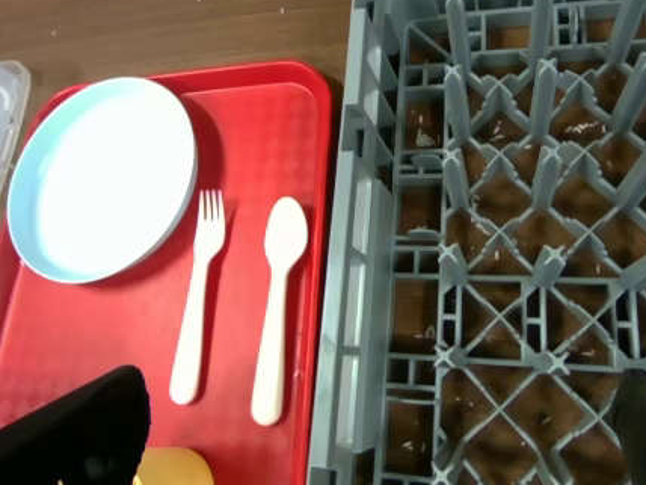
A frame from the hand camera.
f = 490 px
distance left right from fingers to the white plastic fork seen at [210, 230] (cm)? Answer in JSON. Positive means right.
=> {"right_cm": -14}
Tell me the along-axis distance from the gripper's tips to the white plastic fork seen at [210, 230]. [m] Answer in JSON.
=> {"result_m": 0.27}
